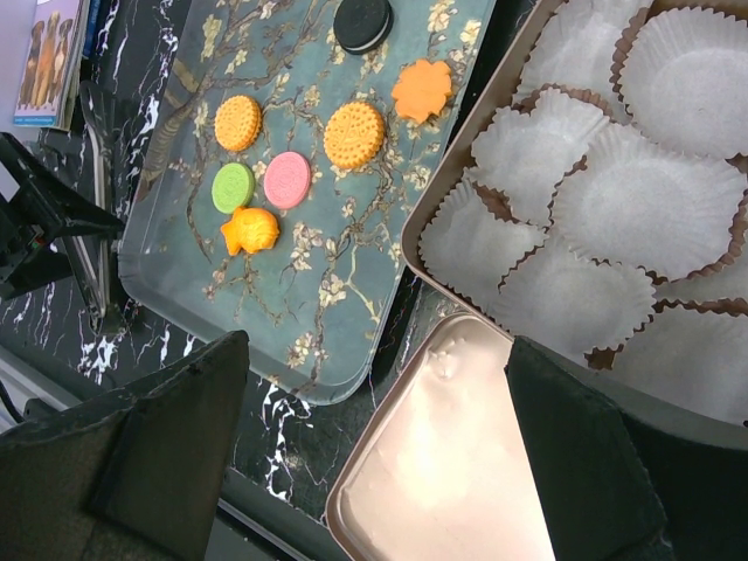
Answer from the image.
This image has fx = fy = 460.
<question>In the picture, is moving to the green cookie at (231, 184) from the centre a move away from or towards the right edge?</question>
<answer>Away from.</answer>
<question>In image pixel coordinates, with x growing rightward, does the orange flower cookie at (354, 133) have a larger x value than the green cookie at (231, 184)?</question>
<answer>Yes.</answer>
